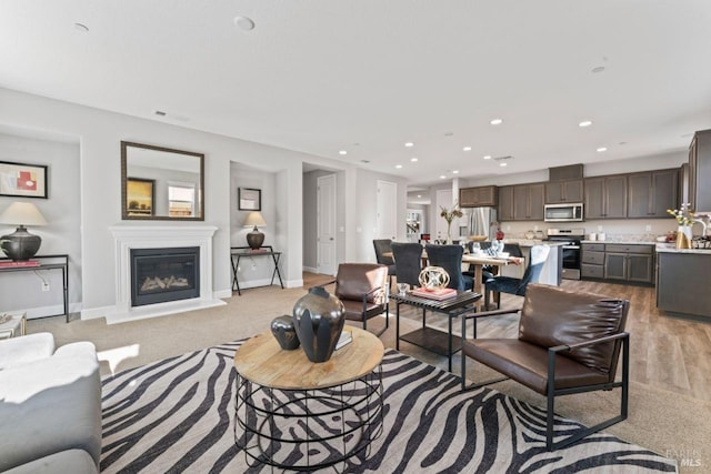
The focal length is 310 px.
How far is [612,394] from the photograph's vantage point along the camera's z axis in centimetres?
220

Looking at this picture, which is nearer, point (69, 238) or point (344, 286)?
point (344, 286)

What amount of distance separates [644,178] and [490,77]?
5505 mm

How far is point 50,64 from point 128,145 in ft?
4.57

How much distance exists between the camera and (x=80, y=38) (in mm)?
2449

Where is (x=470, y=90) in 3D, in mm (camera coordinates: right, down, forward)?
(1243, -1585, 3340)

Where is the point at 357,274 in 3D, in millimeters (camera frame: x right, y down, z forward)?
(19, 422, 3447)

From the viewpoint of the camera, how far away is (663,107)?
3758 mm

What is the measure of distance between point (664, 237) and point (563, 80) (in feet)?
17.2

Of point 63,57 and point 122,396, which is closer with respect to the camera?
point 122,396

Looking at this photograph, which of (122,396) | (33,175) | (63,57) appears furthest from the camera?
(33,175)

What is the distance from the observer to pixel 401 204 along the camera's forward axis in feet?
29.1

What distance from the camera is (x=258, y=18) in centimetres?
222

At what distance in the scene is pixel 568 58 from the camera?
270 cm

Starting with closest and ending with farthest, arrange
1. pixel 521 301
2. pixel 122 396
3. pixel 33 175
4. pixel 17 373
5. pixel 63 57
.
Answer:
pixel 17 373, pixel 122 396, pixel 63 57, pixel 33 175, pixel 521 301

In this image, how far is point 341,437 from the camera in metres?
1.75

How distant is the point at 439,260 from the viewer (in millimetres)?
3809

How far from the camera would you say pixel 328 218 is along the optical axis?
7.39 metres

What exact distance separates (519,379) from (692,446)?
36.7 inches

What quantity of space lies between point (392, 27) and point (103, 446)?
3233 mm

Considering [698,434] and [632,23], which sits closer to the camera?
[698,434]

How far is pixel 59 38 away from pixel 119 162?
6.37 feet

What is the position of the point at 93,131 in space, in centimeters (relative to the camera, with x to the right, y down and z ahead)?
(-332, -134, 392)
